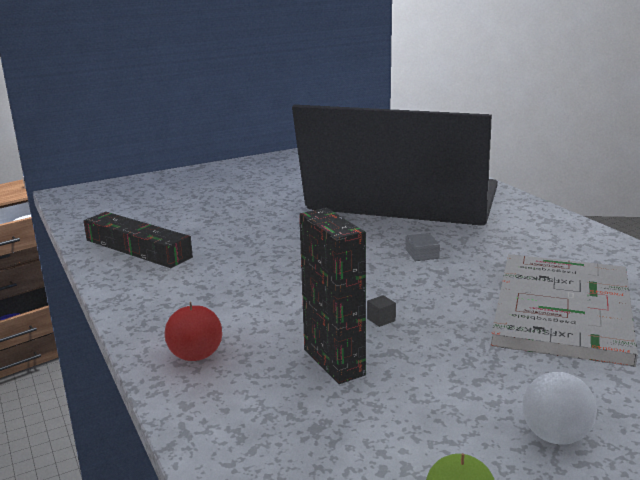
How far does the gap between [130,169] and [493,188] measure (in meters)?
0.75

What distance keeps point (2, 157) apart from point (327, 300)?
3.67 m

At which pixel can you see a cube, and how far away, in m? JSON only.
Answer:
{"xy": [381, 310], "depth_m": 0.930}

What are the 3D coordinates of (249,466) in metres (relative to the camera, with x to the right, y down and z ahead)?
(-0.068, 0.218, 0.701)

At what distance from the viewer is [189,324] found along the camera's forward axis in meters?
0.84

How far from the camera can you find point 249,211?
1329 millimetres

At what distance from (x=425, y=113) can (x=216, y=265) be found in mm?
403

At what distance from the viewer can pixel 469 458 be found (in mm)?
624

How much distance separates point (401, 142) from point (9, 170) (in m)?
3.38

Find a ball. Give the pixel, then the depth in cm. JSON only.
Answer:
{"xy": [559, 408], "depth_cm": 68.5}

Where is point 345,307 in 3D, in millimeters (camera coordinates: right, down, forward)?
(28, 73, 787)

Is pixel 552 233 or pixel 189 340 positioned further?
pixel 552 233

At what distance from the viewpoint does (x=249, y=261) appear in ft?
3.71

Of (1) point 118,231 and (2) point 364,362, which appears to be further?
(1) point 118,231

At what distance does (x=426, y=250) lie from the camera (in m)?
1.11

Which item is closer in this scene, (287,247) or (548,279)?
(548,279)

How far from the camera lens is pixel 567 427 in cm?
68.4

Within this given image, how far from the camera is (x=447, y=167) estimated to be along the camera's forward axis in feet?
3.91

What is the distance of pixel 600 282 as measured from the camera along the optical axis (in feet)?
3.28
